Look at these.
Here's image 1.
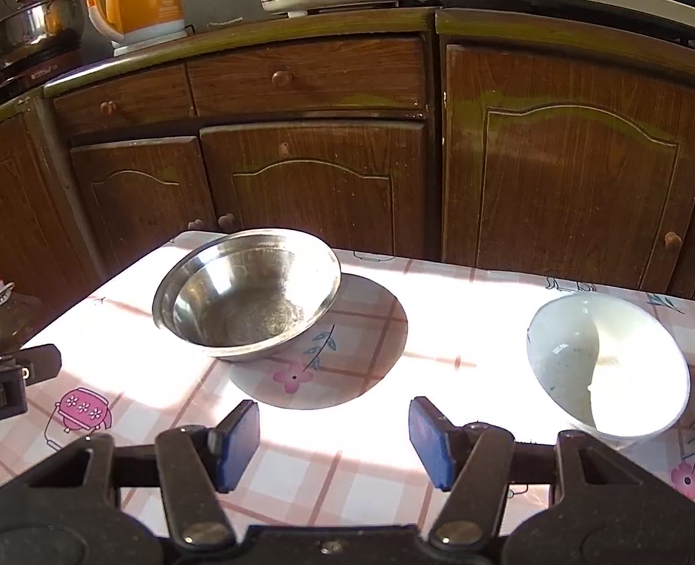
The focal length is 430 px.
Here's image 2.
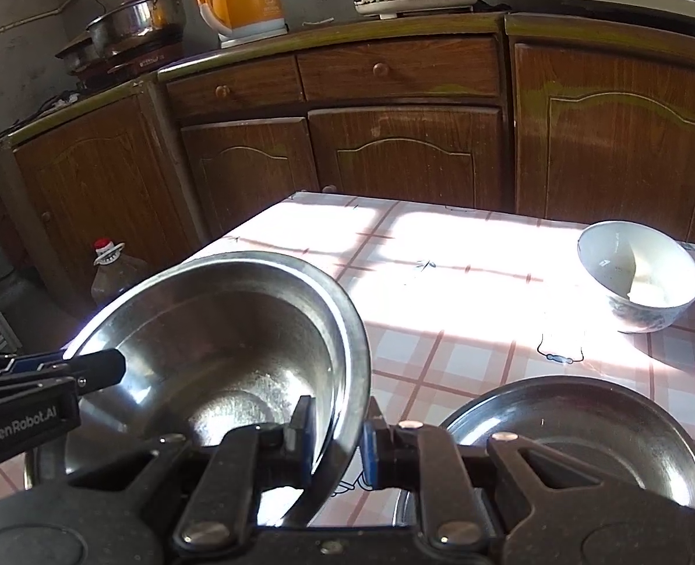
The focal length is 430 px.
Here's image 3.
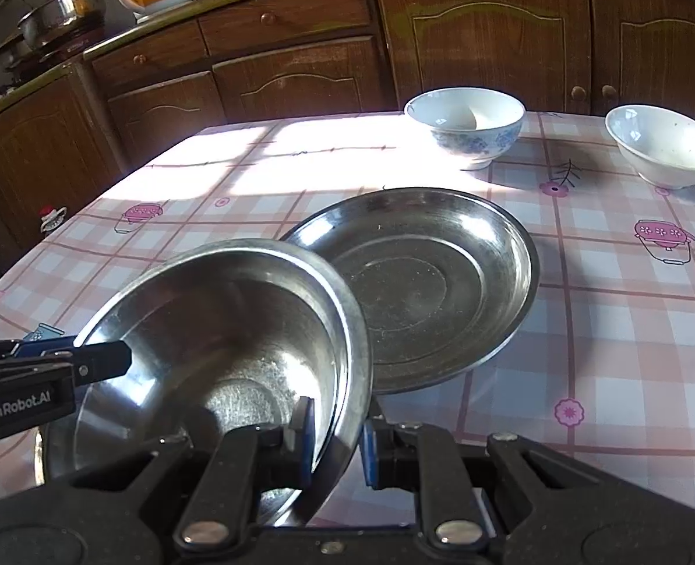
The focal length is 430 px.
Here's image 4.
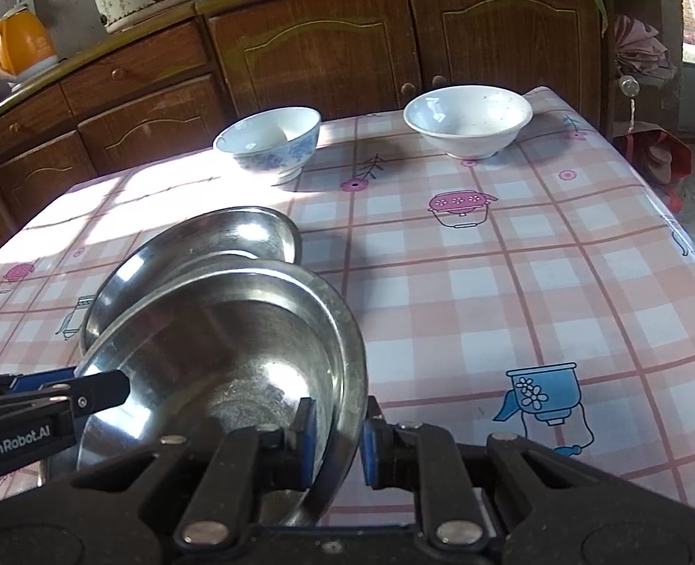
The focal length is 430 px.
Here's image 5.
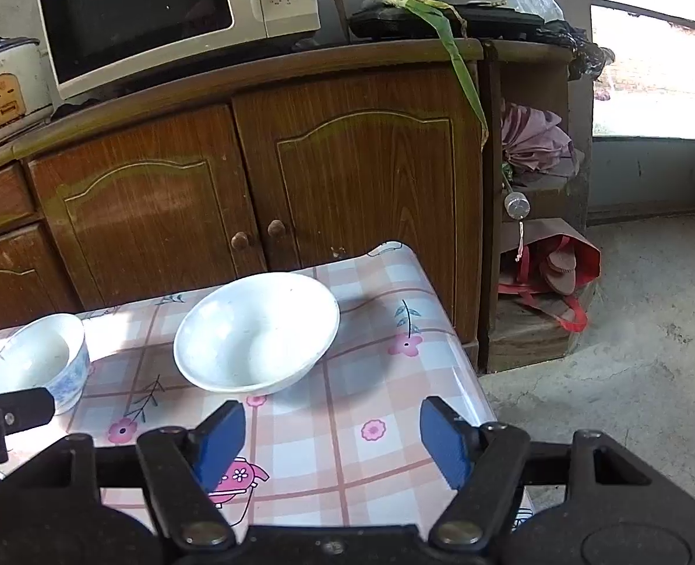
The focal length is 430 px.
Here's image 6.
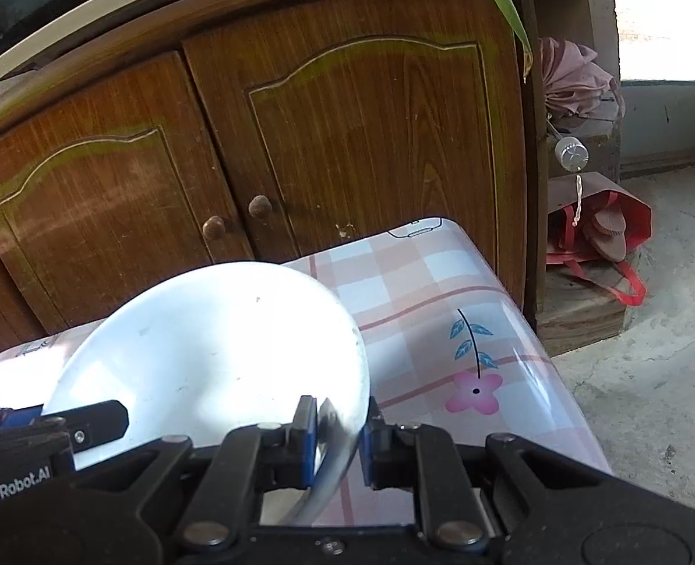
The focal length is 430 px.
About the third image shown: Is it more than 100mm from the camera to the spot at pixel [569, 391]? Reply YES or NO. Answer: YES
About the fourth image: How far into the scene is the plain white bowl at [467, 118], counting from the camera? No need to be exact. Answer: roughly 517mm
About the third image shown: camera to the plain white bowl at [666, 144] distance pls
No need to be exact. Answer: roughly 403mm
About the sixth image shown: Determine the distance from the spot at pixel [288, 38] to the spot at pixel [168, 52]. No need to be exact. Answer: roughly 130mm
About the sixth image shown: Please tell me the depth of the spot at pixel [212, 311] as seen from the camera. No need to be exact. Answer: roughly 189mm
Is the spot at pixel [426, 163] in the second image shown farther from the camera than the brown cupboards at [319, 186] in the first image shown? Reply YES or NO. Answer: YES
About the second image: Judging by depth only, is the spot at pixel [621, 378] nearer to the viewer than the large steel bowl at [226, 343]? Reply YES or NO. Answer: NO
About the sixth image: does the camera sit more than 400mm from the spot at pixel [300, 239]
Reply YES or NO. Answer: YES
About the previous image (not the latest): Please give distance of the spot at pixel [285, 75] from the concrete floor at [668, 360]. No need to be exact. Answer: roughly 1056mm
